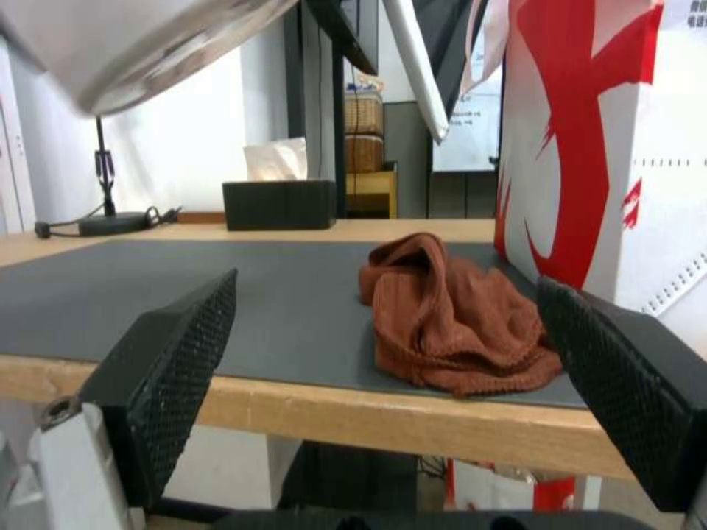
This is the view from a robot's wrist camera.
distance from the surface at (238, 473) to the surface at (176, 108)	81.1 cm
distance from the surface at (100, 264) to the surface at (163, 467)	61.4 cm
distance from the surface at (563, 143) to the surface at (353, 309)	22.9 cm
the surface at (163, 467) depth from viewpoint	7.8 cm
the surface at (353, 309) depth estimate	38.4 cm
camera depth of the surface at (176, 108)	98.0 cm
the surface at (238, 473) distance from lens	107.8 cm
camera range to the surface at (100, 264)	57.0 cm
